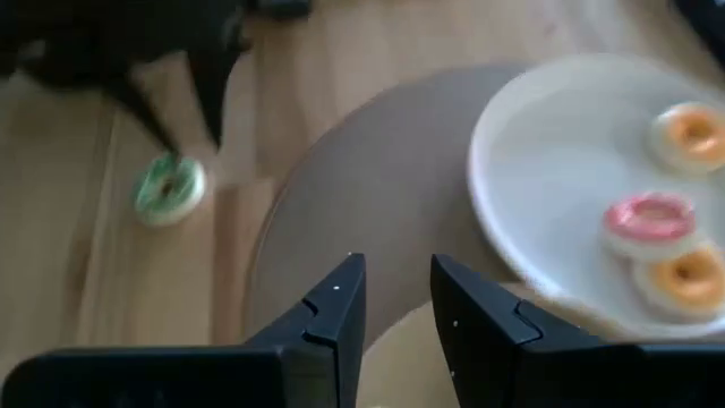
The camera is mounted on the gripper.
Suppose a robot must pull the pink donut at (651, 217), not push it, so it ends up further off-centre in the image. Which side of the pink donut at (651, 217) should the gripper hold, left or right?

Right

In normalised coordinates running from -1 at the left edge to +1 at the right edge, is the white plate at (544, 170)'s horizontal coordinate negative or positive?

Positive

